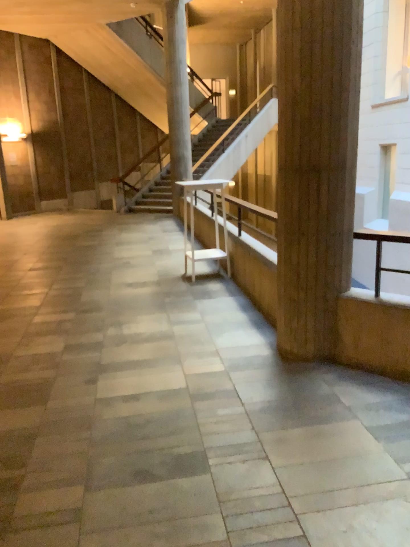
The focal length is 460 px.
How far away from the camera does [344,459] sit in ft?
7.54

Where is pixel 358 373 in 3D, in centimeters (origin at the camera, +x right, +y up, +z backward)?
(107, -73, -316)

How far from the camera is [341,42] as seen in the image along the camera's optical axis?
9.26 feet

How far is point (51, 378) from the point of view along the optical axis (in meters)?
3.26

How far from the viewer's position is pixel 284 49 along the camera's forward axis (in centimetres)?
296

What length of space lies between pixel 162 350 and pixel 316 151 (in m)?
1.89

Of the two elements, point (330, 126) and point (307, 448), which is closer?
point (307, 448)

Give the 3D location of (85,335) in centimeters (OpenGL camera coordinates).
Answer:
(-104, -59, -401)

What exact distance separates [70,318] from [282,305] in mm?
2145

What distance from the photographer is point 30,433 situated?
260 centimetres

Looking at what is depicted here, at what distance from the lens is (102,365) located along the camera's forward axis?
342cm

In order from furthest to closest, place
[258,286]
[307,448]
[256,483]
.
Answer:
[258,286], [307,448], [256,483]

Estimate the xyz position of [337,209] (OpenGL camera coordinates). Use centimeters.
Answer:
(90, 39, -310)

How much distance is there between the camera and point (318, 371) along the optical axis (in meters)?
3.22

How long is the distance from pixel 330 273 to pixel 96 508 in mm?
2065

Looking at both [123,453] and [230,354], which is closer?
[123,453]

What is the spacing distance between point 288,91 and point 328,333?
5.55ft

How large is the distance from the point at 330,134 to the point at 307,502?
2149 millimetres

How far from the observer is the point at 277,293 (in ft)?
11.4

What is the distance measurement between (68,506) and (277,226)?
2200 millimetres

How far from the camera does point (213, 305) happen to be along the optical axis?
469cm

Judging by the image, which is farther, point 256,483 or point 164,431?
point 164,431

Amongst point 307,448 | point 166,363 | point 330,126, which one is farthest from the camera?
point 166,363
